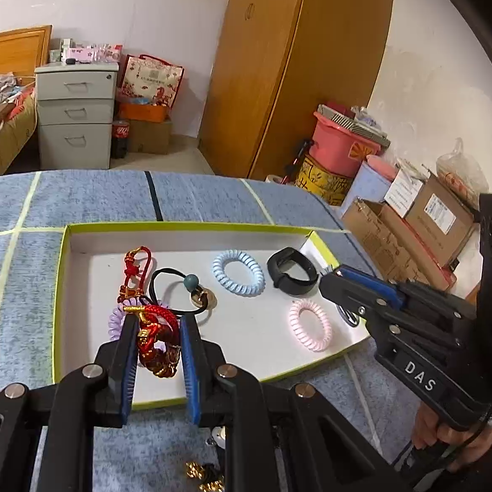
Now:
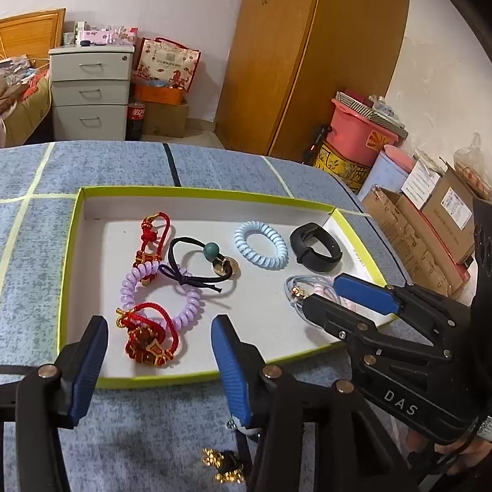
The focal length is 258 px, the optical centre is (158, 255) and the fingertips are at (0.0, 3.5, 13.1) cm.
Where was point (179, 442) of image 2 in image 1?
[165, 457]
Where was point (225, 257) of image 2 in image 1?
[203, 289]
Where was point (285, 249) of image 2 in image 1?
[261, 276]
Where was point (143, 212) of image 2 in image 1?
[126, 246]
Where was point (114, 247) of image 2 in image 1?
[99, 281]
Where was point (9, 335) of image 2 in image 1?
[7, 365]
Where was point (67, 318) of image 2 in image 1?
[60, 349]
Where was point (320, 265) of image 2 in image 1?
[295, 289]
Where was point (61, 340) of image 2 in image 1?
[56, 369]
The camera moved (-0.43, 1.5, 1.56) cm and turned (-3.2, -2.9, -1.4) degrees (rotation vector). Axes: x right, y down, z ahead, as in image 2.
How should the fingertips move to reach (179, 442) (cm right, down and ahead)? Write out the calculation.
In image 1: (165, 457)
Lens distortion: too large to triangulate
Depth by eye ≈ 11.7 cm
Right of the camera ≈ 1.2 cm
Down from the camera ≈ 10.6 cm
From the fingertips = (right, down, depth) − fingertips = (1.2, 10.6, 11.7) − (0.0, 3.5, 13.1) = (1.2, 7.1, -1.4) cm
Between the fingers? no
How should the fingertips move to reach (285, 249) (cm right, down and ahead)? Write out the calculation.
In image 1: (261, 276)
Lens distortion: too large to triangulate
Depth by eye ≈ 21.4 cm
Right of the camera ≈ 11.5 cm
Down from the camera ≈ -0.5 cm
From the fingertips = (right, down, depth) − fingertips = (11.5, -0.5, 21.4) − (0.0, 3.5, 13.1) = (11.5, -4.0, 8.3) cm
Between the fingers? no
